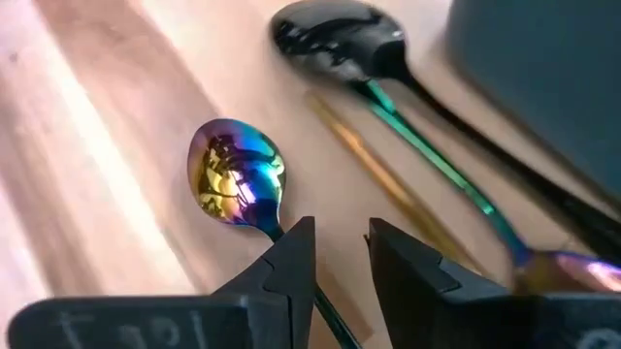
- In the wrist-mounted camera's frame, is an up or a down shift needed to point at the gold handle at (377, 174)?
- Up.
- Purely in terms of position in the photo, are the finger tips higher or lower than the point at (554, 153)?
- Lower.
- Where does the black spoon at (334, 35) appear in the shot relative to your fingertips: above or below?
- Above.
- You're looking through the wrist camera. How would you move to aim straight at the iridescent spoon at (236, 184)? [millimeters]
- Left: 37 mm, then up: 16 mm.
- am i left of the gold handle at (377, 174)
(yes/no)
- Yes.
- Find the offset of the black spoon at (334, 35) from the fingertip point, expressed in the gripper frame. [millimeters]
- Left: 3 mm, then up: 64 mm, then forward: 50 mm.
